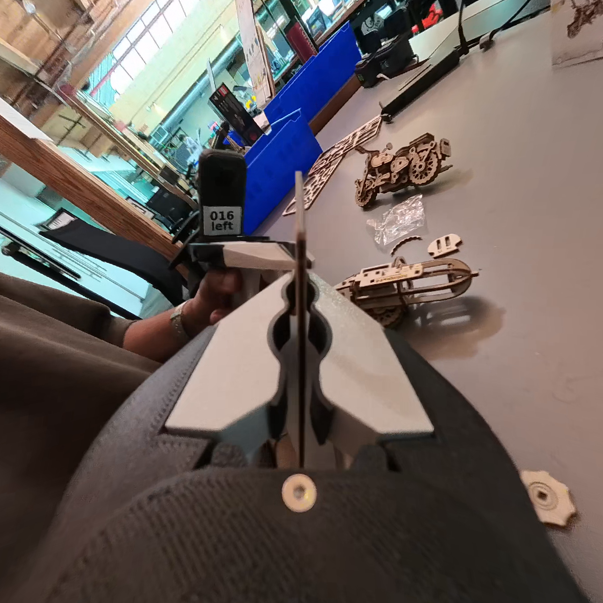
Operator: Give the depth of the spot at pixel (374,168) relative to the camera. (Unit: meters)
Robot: about 0.353 meters
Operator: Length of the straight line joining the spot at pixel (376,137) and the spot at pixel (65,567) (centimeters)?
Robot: about 59.4 centimeters
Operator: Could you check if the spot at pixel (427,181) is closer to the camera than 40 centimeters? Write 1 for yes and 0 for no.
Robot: 1
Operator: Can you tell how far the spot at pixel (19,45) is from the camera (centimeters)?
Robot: about 389.8 centimeters
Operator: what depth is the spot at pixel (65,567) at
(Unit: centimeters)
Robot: about 4.5 centimeters
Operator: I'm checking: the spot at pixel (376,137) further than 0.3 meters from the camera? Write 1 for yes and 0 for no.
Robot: 1
